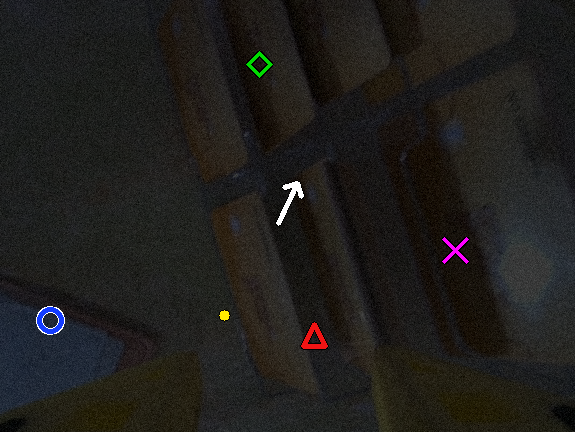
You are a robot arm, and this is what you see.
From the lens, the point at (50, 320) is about 20.0 centimeters away.
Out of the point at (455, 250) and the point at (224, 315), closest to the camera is the point at (455, 250).
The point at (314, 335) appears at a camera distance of 21.4 centimeters.
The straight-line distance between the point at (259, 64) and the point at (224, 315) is 12.4 centimeters.
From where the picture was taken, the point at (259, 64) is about 17.2 centimeters away.
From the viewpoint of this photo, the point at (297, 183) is 18.2 centimeters away.
